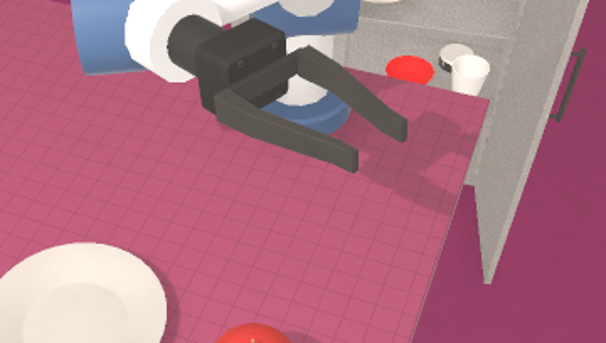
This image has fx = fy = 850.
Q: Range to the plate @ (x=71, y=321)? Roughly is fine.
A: 32 in
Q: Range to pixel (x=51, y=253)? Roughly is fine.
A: 34 in
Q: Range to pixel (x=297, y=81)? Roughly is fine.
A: 38 in
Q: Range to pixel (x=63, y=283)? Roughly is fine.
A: 33 in
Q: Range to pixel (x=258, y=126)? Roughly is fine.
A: 24 in
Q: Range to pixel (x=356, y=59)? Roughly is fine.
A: 88 in
